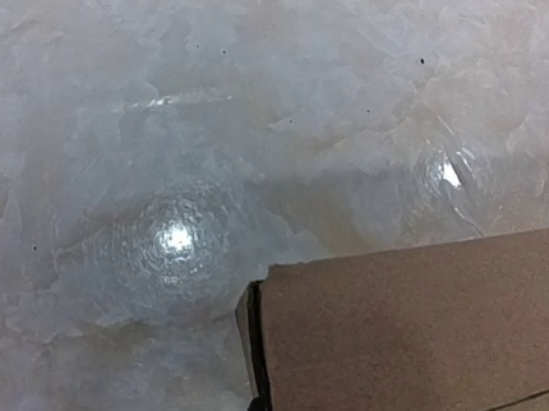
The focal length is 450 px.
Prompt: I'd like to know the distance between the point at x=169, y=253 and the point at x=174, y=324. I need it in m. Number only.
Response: 0.031

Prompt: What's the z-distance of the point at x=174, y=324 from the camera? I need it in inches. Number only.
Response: 7.3

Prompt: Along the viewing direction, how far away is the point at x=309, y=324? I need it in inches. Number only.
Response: 3.7

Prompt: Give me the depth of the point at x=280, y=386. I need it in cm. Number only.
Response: 8.0

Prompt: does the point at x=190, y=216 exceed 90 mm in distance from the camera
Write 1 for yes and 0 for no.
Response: 1

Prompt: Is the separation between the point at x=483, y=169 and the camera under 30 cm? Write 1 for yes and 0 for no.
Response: 1

